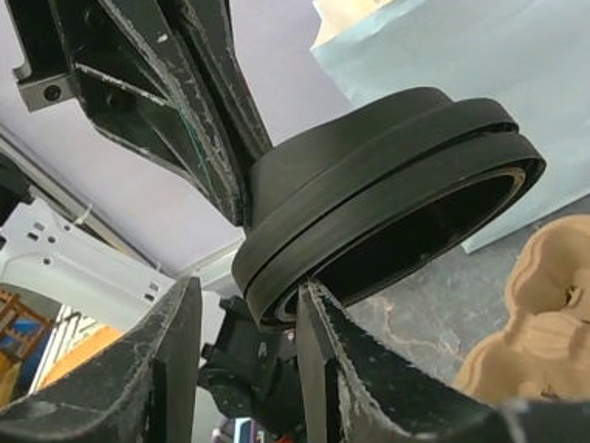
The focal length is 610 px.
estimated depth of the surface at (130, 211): 85 centimeters
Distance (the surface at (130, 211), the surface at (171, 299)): 76 centimeters
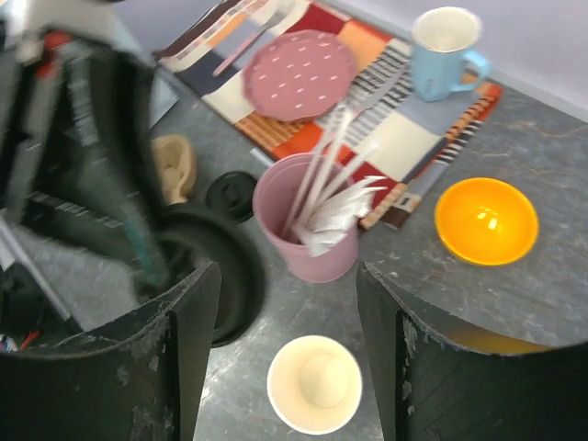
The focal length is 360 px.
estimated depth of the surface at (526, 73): 55 centimeters
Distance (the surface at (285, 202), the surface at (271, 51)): 35 centimeters
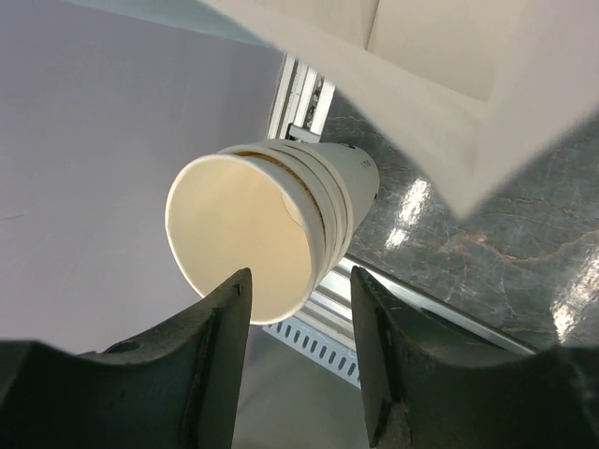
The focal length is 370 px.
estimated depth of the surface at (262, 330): 41 centimeters
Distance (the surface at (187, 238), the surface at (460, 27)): 22 centimeters
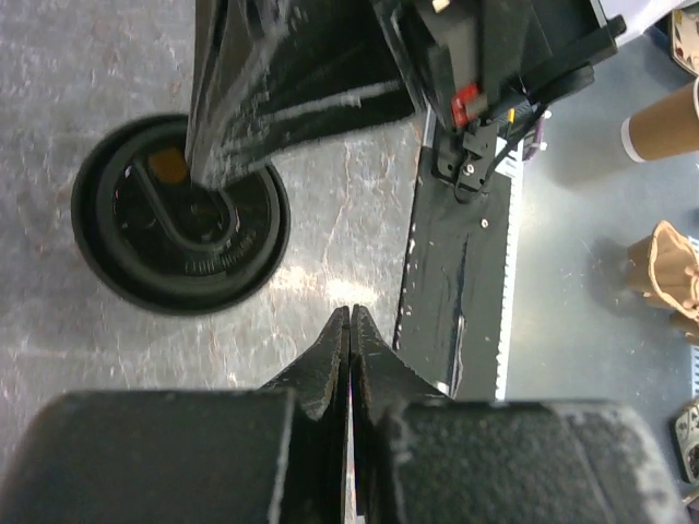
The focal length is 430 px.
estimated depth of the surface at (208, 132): 13 centimeters
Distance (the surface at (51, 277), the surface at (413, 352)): 26 centimeters
